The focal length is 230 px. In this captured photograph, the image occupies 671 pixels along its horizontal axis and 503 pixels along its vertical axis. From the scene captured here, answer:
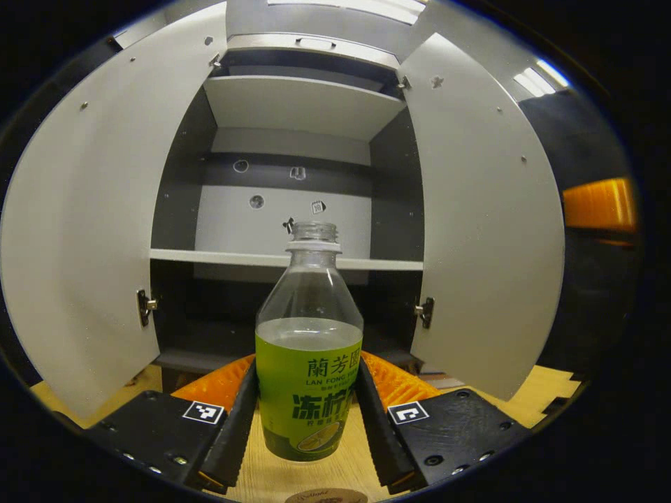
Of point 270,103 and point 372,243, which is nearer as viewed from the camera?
point 270,103

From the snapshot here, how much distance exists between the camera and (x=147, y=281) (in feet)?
0.781

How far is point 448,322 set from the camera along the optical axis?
1.020 ft

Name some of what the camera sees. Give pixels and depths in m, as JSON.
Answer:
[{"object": "cabinet", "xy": [294, 209], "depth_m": 0.591}]

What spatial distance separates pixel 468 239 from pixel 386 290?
0.273 metres

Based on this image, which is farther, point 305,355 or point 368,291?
point 368,291

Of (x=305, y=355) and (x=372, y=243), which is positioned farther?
(x=372, y=243)

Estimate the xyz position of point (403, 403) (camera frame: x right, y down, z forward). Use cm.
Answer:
(3.4, 7.8, 7.6)

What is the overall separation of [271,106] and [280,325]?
0.615 metres

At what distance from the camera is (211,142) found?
502 mm

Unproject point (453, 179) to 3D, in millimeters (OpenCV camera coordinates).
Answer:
(199, -133, 317)

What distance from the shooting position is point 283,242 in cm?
58.6

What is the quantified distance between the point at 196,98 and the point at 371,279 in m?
0.680

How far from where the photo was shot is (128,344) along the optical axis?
0.167 metres

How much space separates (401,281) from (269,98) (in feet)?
1.957

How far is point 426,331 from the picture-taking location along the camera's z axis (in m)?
0.359

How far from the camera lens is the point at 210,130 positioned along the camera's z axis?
1.530 feet

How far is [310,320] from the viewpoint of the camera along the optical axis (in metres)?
0.099
